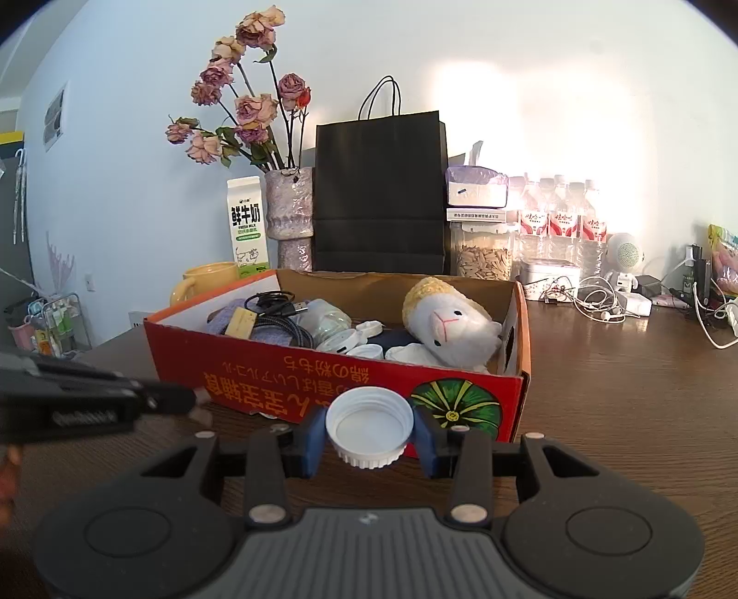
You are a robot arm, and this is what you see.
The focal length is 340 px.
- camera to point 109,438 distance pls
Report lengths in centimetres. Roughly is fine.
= 22
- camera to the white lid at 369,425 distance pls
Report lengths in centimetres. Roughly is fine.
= 14
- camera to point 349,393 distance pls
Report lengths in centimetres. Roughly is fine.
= 14
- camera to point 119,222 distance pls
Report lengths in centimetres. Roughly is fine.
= 101
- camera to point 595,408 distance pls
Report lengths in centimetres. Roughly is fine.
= 24
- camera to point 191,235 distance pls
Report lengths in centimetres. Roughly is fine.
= 91
